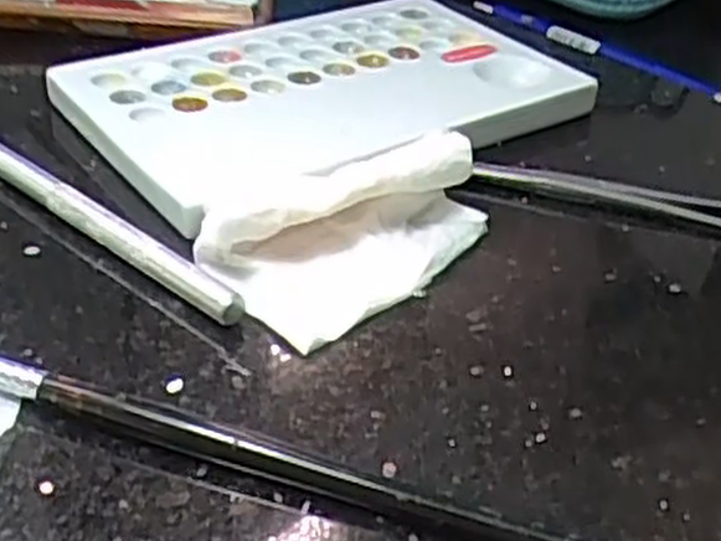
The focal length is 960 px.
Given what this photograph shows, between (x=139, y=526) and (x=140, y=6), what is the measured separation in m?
0.228

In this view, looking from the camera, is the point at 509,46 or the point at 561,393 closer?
the point at 561,393

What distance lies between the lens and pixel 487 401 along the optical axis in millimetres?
204

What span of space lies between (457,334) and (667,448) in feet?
0.167

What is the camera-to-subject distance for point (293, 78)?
30.5 cm

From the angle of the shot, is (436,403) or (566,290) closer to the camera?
(436,403)

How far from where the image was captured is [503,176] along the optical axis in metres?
0.276

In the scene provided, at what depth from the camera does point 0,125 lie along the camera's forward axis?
37.0 centimetres

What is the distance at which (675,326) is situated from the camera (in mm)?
229

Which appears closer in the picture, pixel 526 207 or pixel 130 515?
pixel 130 515

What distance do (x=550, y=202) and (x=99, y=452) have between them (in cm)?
14.8

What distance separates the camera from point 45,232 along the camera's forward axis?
24.3cm

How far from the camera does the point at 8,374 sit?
0.628 ft

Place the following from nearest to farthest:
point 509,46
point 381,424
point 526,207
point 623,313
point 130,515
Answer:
point 130,515, point 381,424, point 623,313, point 526,207, point 509,46

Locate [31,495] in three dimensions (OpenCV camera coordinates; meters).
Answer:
(-0.060, 0.041, 0.174)

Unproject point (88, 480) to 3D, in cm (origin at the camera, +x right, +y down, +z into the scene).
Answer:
(-5.0, 3.9, 17.8)

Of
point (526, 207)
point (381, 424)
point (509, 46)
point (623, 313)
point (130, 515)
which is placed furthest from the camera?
point (509, 46)

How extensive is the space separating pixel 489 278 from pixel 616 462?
0.062m

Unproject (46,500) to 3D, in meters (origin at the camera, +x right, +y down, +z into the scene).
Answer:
(-0.057, 0.042, 0.174)

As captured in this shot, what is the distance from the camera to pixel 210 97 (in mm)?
290

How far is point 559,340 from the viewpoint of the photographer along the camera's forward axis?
222 millimetres

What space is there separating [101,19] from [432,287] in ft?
0.601

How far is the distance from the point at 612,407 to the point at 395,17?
195 mm
